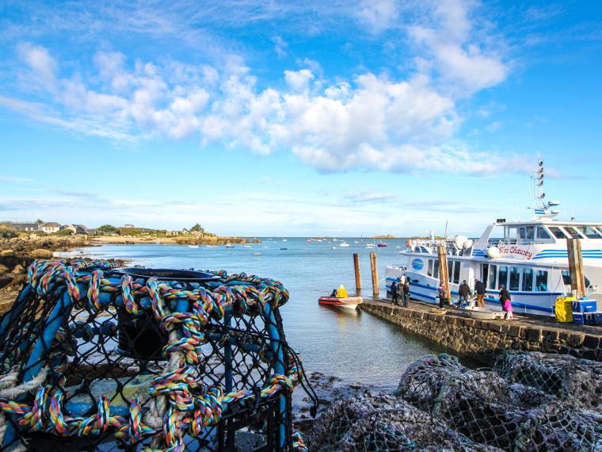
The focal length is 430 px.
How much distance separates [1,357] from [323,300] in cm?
2443

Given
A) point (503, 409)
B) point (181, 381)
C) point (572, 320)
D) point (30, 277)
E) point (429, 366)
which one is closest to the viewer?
point (181, 381)

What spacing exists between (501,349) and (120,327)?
1449 centimetres

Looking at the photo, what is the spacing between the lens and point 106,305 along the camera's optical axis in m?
2.56

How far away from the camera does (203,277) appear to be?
336 centimetres

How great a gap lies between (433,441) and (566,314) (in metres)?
12.3

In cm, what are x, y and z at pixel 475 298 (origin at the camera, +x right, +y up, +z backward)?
(754, -313, -1856)

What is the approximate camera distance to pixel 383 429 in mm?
5004

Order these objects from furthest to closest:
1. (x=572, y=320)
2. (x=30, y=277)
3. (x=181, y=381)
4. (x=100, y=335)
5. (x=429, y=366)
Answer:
1. (x=572, y=320)
2. (x=429, y=366)
3. (x=100, y=335)
4. (x=30, y=277)
5. (x=181, y=381)

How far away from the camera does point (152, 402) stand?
2350mm

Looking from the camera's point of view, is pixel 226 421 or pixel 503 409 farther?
pixel 503 409

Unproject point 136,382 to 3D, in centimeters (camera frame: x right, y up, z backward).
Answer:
(-143, -136, -375)

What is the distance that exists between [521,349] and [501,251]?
6.13m

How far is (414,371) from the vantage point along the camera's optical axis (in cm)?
822

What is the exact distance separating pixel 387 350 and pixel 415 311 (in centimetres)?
371

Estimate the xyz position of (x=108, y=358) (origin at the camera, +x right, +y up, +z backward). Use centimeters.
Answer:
(-125, -85, -279)

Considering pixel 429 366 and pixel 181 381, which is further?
pixel 429 366

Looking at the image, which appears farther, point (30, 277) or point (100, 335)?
point (100, 335)

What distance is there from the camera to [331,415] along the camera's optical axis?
607cm

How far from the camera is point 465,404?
268 inches

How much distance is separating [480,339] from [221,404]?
1493 cm

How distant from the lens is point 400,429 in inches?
198

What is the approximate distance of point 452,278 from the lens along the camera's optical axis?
21.3m
